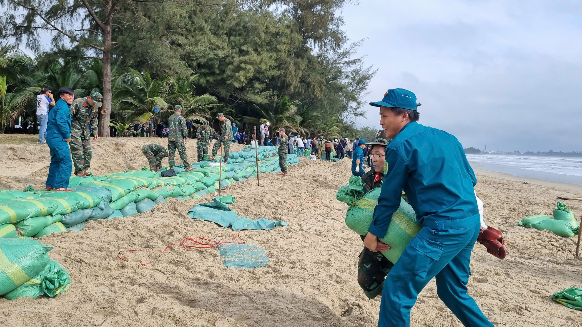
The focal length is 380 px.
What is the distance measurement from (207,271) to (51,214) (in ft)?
6.42

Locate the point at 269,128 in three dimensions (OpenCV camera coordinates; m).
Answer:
(-1.40, -2.32, 25.00)

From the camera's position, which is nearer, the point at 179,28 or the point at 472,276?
the point at 472,276

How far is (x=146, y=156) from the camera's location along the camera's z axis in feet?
28.5

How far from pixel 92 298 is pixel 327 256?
7.92 ft

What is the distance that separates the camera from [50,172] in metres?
5.19

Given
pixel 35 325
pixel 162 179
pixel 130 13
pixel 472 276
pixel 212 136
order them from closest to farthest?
pixel 35 325 < pixel 472 276 < pixel 162 179 < pixel 130 13 < pixel 212 136

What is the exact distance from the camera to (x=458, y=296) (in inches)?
84.7

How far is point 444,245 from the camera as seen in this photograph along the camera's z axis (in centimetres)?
189

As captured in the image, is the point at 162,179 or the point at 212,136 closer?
the point at 162,179

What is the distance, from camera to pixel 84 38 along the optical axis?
44.8ft

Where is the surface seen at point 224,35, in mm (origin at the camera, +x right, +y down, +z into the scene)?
(-4002, -7745, 22859)

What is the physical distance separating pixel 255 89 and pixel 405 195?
22503 millimetres

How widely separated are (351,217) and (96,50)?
15.9 m

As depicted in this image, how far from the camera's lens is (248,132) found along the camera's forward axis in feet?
85.7

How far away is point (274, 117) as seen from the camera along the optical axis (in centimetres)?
2473

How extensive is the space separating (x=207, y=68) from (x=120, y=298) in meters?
21.8

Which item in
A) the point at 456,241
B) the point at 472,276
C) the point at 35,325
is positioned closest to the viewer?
the point at 456,241

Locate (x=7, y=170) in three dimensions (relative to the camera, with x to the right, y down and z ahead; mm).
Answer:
(-6524, 168, 8750)

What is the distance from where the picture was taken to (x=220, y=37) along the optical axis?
2241cm

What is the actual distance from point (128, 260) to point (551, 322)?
3.66 m

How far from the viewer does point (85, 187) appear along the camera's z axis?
16.6ft
